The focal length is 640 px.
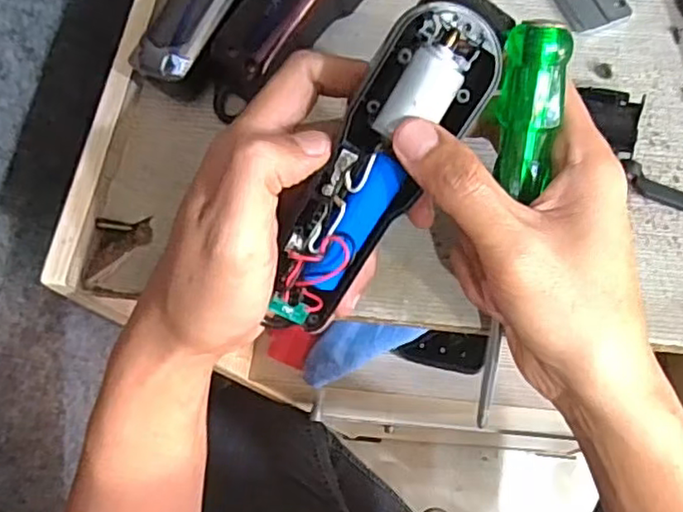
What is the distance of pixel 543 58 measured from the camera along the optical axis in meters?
0.242

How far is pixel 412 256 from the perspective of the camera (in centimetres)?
32.7

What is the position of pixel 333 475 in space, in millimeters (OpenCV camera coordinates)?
(-6, 246, 730)

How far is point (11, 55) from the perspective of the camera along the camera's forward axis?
1.493ft

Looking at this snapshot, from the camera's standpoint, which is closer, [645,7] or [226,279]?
[226,279]

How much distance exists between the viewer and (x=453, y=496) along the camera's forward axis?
3.704 ft

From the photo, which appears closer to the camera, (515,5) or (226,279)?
(226,279)

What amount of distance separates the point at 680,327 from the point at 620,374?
0.254 ft

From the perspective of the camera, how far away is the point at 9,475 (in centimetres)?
48.3

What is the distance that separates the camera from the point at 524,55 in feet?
0.805

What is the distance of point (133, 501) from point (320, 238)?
0.483 ft

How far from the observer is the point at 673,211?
12.11 inches

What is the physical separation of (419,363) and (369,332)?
55 mm

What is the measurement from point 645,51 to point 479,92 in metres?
0.154

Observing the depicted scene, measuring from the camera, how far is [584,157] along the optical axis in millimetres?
246

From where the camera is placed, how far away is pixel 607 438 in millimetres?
254

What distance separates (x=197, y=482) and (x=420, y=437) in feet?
2.900

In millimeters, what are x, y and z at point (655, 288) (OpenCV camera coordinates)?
(155, 16, 297)

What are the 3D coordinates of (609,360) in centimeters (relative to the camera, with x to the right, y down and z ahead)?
(10.3, 4.0, 23.5)

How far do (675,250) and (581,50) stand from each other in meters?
0.128

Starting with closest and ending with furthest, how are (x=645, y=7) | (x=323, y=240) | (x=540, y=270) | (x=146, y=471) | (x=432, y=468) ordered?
(x=540, y=270), (x=323, y=240), (x=146, y=471), (x=645, y=7), (x=432, y=468)

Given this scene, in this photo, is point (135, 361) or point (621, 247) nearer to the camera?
point (621, 247)

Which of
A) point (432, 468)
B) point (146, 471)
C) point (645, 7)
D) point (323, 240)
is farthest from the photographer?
point (432, 468)
